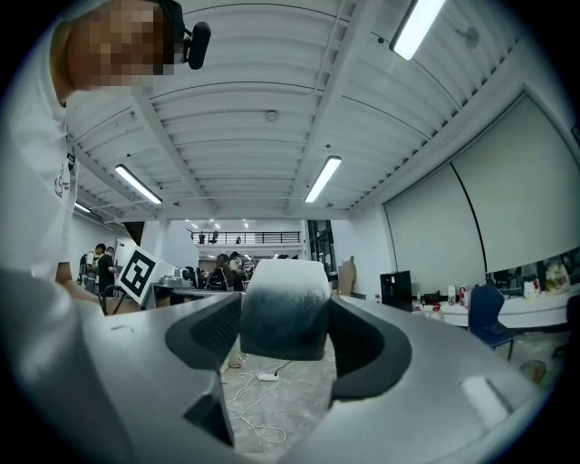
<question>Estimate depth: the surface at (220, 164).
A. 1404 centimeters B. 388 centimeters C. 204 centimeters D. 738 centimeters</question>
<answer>C</answer>
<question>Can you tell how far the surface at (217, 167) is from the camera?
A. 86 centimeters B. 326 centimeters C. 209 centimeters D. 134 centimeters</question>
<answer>C</answer>
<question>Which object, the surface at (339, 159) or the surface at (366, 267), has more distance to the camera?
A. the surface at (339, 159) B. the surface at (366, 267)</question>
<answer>B</answer>
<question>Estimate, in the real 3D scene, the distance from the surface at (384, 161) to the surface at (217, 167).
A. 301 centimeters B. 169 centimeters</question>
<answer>A</answer>
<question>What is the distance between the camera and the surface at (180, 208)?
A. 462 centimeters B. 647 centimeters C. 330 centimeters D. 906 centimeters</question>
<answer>C</answer>
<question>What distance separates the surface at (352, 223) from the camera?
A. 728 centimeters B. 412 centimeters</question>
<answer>B</answer>
